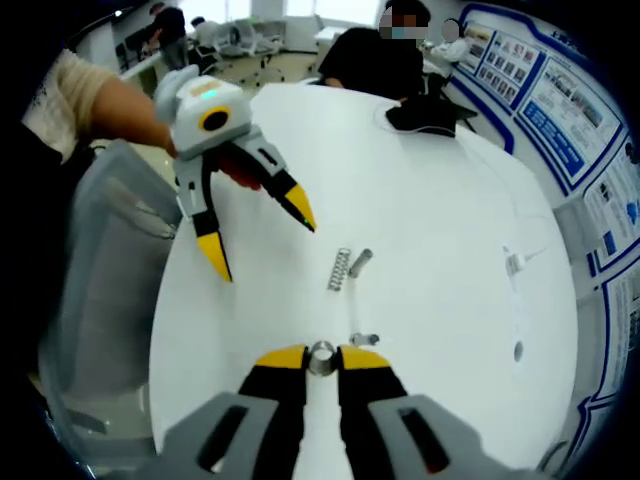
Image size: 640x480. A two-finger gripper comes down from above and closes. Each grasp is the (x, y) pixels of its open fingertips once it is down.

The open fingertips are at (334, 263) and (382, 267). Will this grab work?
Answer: Yes

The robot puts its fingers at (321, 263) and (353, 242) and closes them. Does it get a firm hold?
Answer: No

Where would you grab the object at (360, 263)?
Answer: [[353, 287], [357, 242]]

